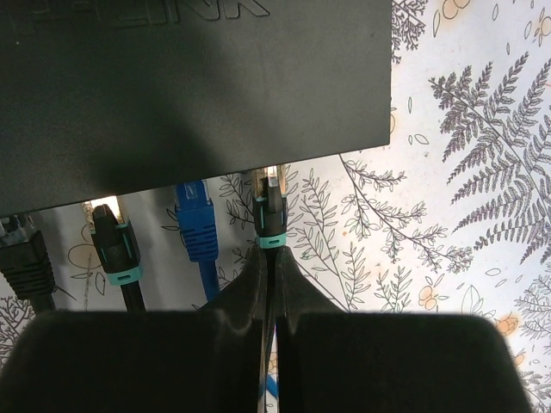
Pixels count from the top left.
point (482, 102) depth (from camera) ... 160 millimeters
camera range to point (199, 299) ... 152 millimeters
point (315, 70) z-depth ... 103 millimeters
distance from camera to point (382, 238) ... 171 millimeters
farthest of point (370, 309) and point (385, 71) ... point (370, 309)
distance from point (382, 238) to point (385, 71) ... 88 millimeters
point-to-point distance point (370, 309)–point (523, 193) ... 110 millimeters
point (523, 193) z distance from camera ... 190 millimeters
